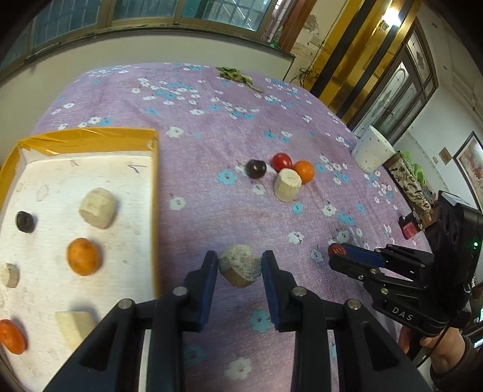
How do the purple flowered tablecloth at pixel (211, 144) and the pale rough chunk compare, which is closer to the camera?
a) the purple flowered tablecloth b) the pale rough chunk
b) the pale rough chunk

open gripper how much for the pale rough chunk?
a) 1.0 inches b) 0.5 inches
a) 1.0 inches

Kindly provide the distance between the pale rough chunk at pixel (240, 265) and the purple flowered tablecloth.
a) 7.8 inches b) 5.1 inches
a) 7.8 inches

